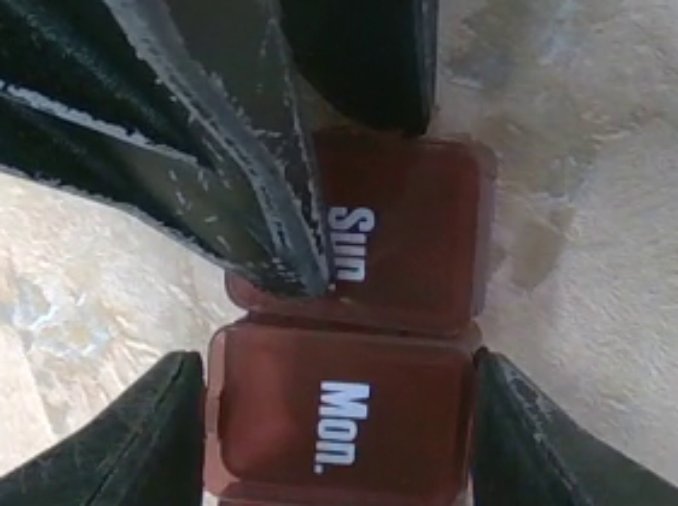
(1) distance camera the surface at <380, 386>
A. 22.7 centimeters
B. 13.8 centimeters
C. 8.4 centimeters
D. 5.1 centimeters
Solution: B
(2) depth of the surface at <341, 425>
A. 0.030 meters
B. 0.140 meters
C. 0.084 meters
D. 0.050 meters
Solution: B
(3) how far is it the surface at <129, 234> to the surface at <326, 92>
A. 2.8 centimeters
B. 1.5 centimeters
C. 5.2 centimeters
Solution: C
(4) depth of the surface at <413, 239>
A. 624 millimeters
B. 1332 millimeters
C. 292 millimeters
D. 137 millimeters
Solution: D
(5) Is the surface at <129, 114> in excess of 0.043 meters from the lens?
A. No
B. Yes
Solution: B
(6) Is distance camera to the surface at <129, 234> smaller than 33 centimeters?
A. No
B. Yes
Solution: B
